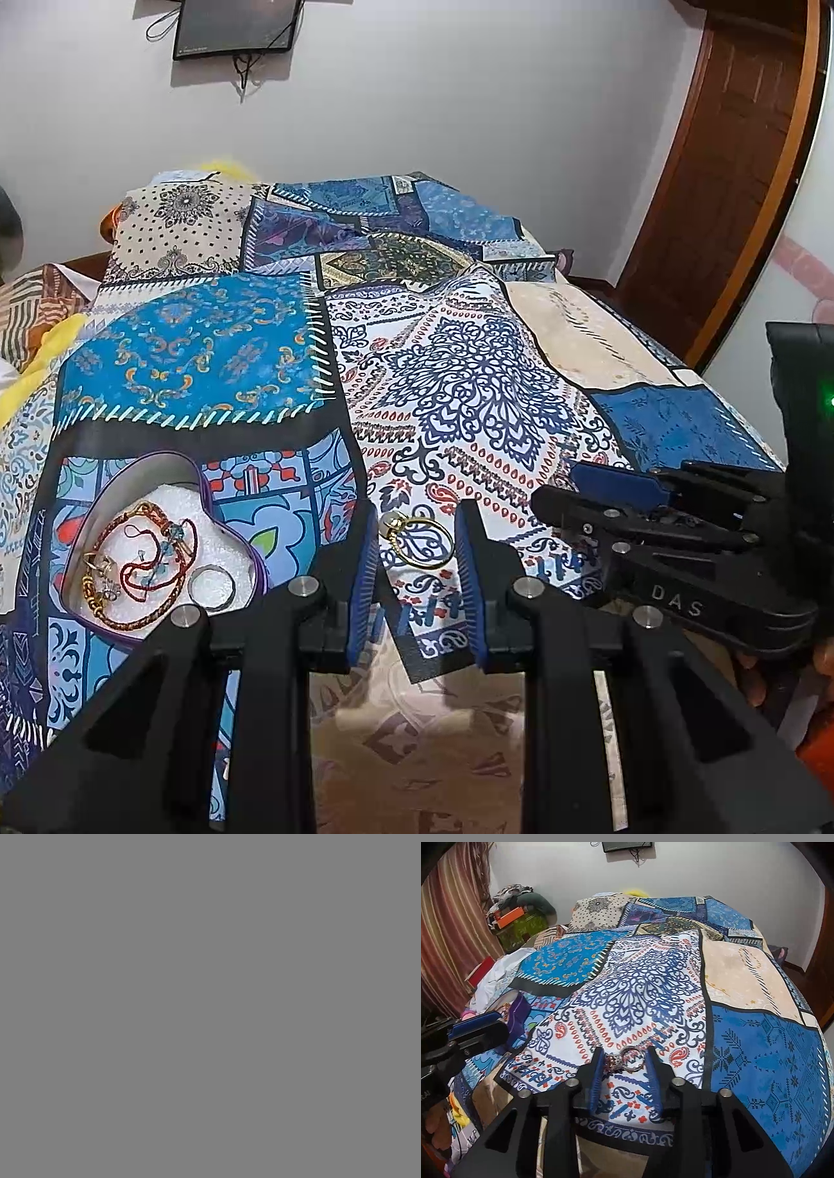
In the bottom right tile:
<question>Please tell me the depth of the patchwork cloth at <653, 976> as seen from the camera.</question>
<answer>16.1 cm</answer>
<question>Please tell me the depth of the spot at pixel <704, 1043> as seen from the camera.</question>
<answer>11.4 cm</answer>
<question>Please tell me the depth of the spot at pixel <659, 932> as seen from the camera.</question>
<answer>35.9 cm</answer>
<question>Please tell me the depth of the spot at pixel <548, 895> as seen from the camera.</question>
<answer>123.4 cm</answer>
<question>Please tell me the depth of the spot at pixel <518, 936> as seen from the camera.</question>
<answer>116.9 cm</answer>
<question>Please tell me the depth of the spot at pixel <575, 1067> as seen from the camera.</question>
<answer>11.6 cm</answer>
